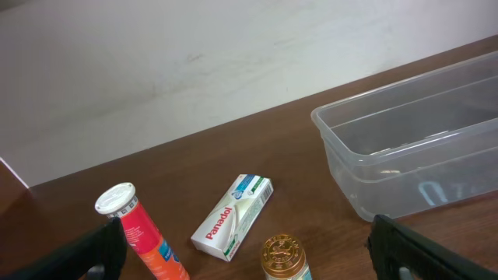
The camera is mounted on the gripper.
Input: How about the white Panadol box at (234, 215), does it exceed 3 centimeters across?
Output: yes
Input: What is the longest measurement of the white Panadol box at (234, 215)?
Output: approx. 11.9 centimeters
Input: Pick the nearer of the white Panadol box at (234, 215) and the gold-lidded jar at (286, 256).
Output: the gold-lidded jar
